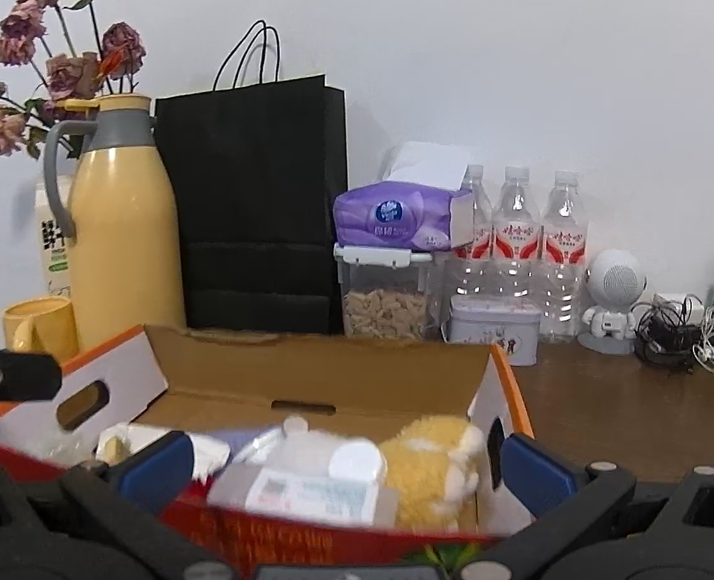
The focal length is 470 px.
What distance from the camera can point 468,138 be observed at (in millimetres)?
606

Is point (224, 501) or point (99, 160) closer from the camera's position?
point (224, 501)

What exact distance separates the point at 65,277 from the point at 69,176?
0.149m

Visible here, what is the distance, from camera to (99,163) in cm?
45.1

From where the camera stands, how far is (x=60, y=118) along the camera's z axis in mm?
504

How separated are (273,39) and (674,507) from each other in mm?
715

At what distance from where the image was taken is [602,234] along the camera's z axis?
0.595 metres

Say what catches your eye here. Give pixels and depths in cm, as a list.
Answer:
- yellow plush toy (434, 468): 22.9 cm
- yellow jug (125, 246): 46.6 cm

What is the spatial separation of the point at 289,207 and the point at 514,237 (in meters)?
0.280

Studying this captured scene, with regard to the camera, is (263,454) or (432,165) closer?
(263,454)

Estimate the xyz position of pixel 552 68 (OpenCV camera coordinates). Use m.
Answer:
(0.266, -0.307, 0.560)

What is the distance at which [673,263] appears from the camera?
1.902 ft

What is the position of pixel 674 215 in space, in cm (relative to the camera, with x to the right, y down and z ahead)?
(45.6, -11.5, 56.5)

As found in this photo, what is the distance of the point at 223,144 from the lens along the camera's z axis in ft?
1.857

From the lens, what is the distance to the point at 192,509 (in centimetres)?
17.9

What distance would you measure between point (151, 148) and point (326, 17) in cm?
31.7

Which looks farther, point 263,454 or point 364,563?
point 263,454

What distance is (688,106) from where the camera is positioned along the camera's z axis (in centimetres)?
52.5
